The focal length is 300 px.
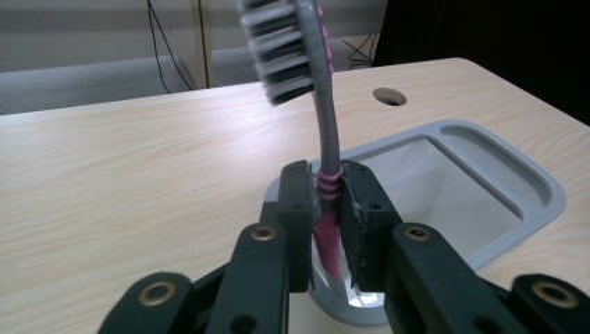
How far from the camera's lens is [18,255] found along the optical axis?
0.21 meters

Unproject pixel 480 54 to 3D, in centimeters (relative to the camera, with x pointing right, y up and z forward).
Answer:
(67.3, 40.8, 108.8)

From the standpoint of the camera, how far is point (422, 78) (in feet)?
1.60

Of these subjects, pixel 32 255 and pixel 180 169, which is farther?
pixel 180 169

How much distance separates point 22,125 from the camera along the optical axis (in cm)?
31.0

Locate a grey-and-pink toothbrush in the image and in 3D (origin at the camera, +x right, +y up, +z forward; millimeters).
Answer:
(327, 131), at (10, 10, 89)

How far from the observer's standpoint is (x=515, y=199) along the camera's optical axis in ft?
0.47

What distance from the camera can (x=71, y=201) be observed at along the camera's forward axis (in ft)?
0.82

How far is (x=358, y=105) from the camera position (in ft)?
1.34

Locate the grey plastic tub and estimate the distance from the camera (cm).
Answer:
(535,191), 16.0 cm

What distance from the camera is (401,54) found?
1414mm

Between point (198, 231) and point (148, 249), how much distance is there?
0.04m

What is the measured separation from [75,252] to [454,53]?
134.0cm

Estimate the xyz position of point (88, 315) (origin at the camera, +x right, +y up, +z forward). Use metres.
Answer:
(-0.132, -0.094, 0.191)

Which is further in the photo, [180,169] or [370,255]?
[180,169]

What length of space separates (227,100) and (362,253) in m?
0.34

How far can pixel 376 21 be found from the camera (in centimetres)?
172.3

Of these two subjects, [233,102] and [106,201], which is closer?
[106,201]

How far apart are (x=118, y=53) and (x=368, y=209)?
1.44 meters
